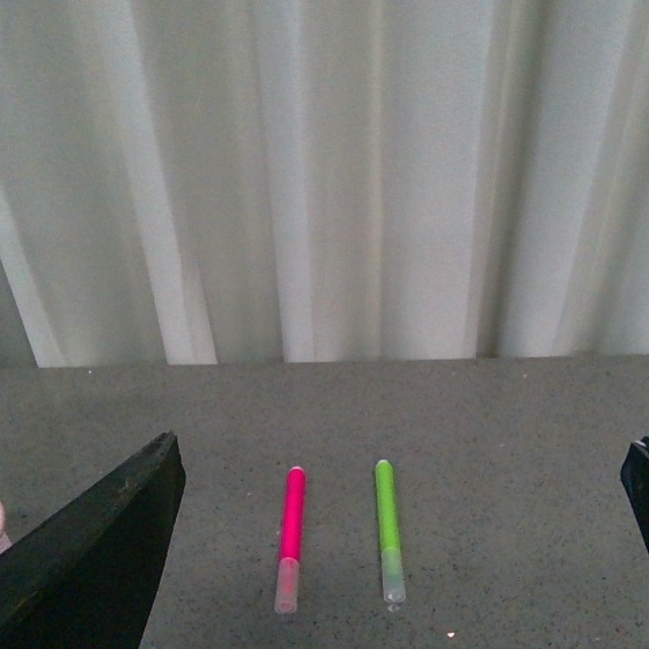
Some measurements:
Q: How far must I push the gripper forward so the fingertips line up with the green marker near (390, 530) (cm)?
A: 21.2
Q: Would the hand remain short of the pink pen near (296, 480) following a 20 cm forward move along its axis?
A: yes
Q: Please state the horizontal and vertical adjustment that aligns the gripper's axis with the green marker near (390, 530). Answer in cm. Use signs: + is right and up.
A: (2.3, -27.8)
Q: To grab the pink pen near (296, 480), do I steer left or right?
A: left
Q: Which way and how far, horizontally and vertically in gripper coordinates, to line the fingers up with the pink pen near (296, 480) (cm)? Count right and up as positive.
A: (-5.5, -28.2)
